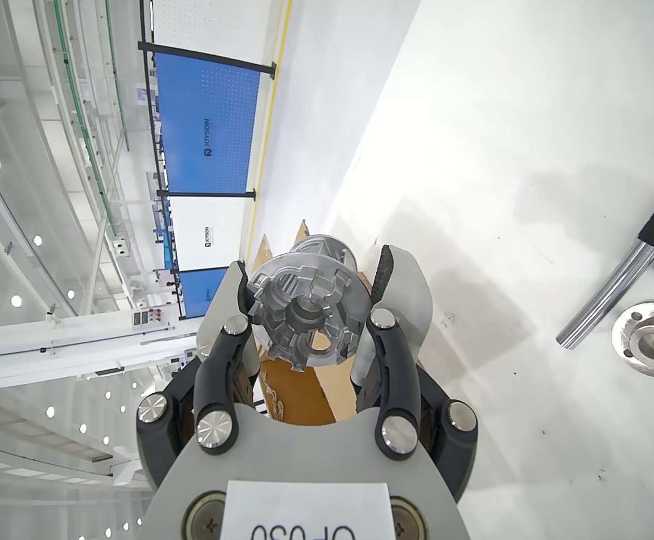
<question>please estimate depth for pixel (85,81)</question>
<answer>About 3.213 m from the camera.</answer>
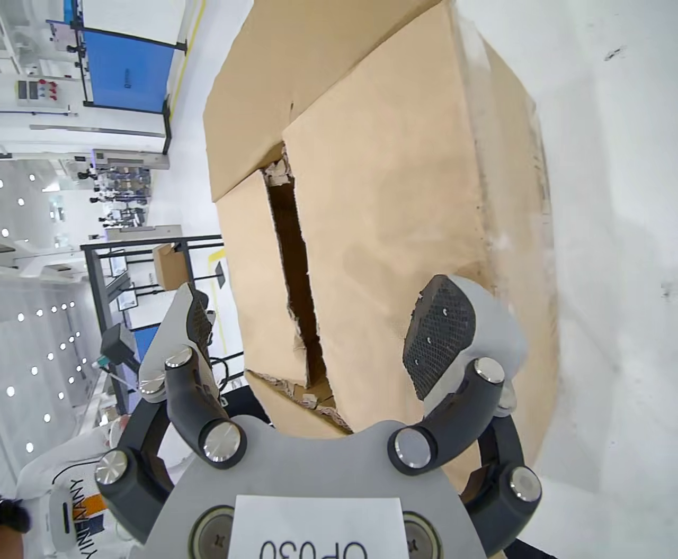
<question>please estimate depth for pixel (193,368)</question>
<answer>About 0.079 m from the camera.</answer>
